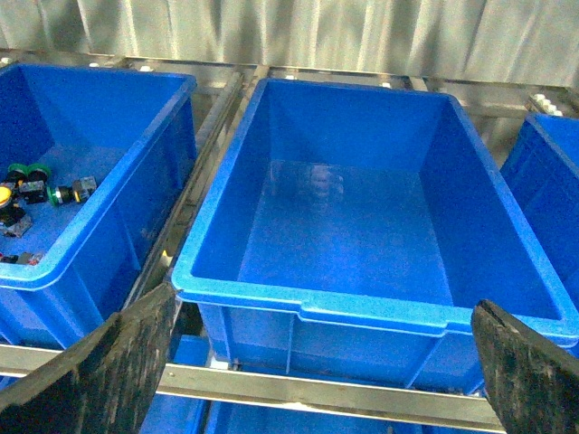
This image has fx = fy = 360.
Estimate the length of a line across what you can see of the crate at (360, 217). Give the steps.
Real size ≈ 36.1 cm
Opposite edges: (197, 217), (543, 253)
Size in the image = √((543 - 197)² + (253 - 217)²) = 348 px
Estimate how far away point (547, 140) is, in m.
0.57
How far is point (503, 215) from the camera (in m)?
0.42
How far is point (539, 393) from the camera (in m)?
0.08
